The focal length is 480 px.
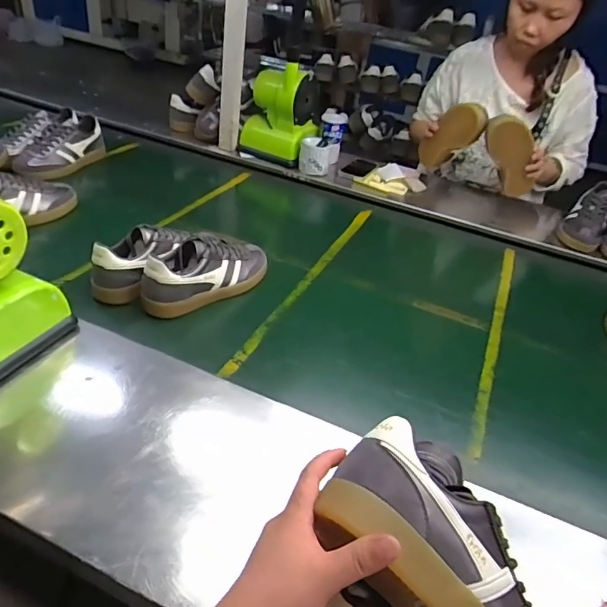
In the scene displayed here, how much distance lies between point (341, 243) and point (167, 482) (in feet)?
2.120

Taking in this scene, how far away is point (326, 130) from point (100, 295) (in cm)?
82.6

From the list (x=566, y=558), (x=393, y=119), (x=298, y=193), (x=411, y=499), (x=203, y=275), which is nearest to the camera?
(x=411, y=499)

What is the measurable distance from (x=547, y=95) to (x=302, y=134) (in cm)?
64.8

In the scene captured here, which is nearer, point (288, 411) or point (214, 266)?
point (288, 411)

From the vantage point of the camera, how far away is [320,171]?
1.282 metres

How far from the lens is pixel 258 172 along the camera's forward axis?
1.374 metres

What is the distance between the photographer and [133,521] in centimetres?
46.7

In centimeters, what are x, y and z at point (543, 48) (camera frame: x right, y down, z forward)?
(58.7, -62.6, 119.3)

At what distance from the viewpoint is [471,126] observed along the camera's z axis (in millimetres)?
1102

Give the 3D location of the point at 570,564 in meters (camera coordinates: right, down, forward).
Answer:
(0.310, 0.304, 0.558)

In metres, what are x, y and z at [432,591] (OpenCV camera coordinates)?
(0.083, 0.185, 0.307)

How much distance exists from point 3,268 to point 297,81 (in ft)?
2.948

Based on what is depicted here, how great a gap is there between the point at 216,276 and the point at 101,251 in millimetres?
183

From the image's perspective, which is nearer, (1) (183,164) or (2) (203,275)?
(2) (203,275)

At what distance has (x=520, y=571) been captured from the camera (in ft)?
1.949

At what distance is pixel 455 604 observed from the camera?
0.308 m

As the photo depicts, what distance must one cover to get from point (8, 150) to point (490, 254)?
3.815 ft

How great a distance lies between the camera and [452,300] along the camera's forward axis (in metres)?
1.325

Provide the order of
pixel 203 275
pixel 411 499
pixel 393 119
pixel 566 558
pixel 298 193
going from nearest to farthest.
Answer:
pixel 411 499
pixel 566 558
pixel 203 275
pixel 298 193
pixel 393 119

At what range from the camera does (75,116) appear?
1219 millimetres

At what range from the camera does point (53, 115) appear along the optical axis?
47.31 inches

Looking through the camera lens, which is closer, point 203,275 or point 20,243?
point 20,243
